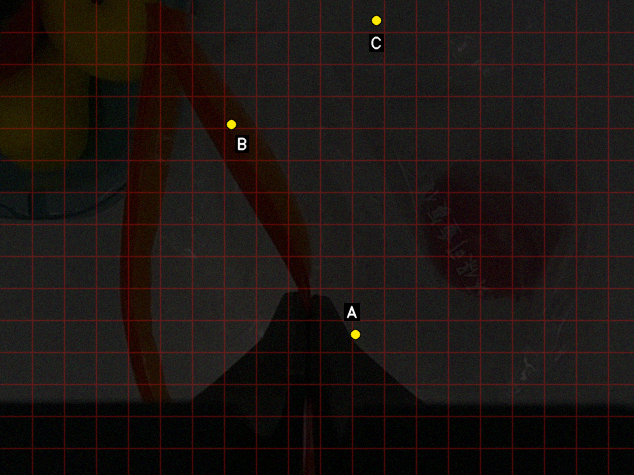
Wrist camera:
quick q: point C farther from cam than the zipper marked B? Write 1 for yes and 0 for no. 1
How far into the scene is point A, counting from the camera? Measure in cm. Approximately 35.2cm.
